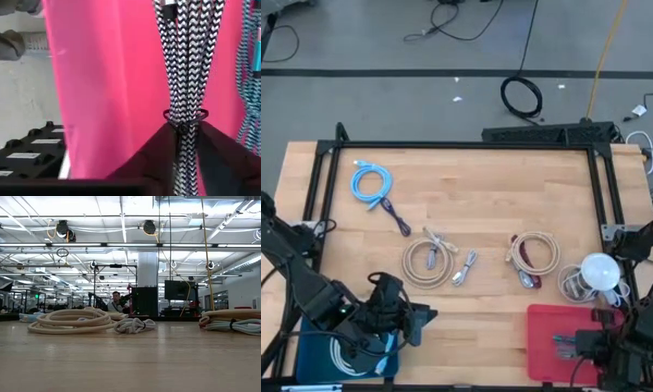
What is the direct line distance between pixel [127, 14] and pixel [205, 166] in cm? Answer: 11.8 cm
What is the direct line distance between pixel [215, 148] and pixel [194, 19] in cm? Answer: 4.7 cm
What is the direct line distance between pixel [207, 15] and pixel [63, 26] in cm? Answer: 7.3 cm
depth from camera for pixel [222, 80]
Answer in cm. Answer: 15.2 cm
How far from the camera would you say pixel [207, 15] is in cm? Answer: 8.2 cm
